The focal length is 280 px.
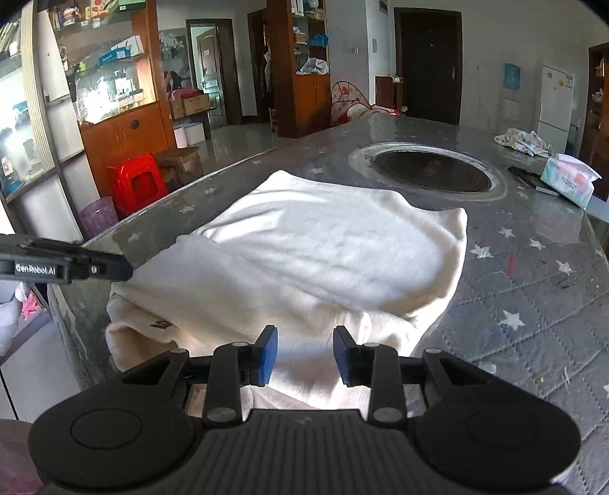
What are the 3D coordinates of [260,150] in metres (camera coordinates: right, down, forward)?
(-0.497, -1.290, 3.025)

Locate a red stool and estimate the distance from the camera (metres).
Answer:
[137, 183], 1.547 metres

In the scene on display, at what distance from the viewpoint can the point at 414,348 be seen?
7.20 inches

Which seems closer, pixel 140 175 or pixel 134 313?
pixel 134 313

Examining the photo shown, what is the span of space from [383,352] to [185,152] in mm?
2130

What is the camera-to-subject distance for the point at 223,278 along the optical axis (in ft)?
0.75

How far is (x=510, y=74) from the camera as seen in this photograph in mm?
2435

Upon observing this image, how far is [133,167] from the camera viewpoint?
1.47 m

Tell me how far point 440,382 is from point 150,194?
6.460 feet

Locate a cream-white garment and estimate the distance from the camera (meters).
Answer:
[324,259], 0.263 meters

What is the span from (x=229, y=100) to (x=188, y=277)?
198.65 inches

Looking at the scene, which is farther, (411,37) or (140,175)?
(411,37)

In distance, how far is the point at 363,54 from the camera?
9.504 ft

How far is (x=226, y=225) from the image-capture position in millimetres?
308

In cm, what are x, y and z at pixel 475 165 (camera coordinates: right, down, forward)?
(37.1, -21.2, 50.3)

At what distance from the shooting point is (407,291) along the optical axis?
222 mm

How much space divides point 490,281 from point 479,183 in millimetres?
283

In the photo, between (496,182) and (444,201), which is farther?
(496,182)

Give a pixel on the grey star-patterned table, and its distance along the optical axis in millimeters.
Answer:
(533, 305), 197 millimeters

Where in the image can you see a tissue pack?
(569, 181)

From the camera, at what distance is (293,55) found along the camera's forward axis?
2685 mm

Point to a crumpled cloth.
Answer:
(523,141)
